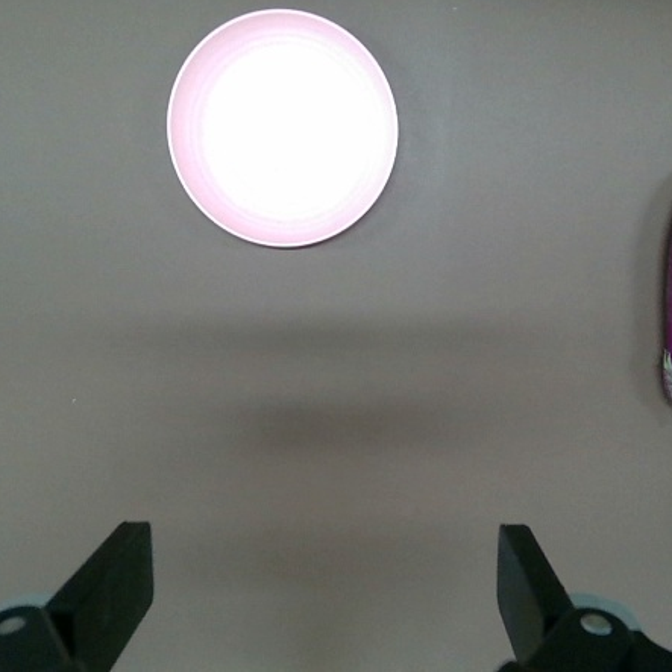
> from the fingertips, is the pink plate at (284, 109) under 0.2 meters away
No.
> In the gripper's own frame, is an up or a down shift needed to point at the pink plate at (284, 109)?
Up.
